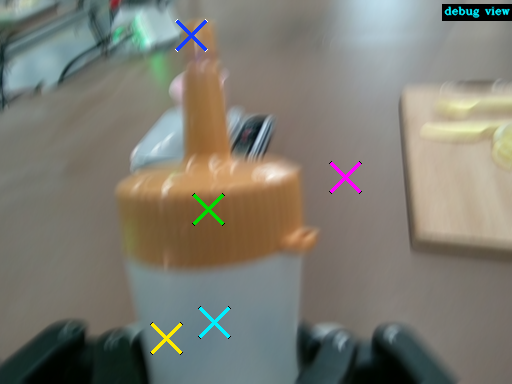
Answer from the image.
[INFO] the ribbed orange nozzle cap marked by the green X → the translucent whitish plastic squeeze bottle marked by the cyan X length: 4 cm
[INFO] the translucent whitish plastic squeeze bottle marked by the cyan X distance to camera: 9 cm
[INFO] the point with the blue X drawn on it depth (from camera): 10 cm
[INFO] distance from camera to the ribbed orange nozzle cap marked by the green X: 8 cm
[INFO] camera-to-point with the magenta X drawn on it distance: 44 cm
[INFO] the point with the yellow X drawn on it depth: 9 cm
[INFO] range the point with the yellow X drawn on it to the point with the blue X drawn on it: 9 cm
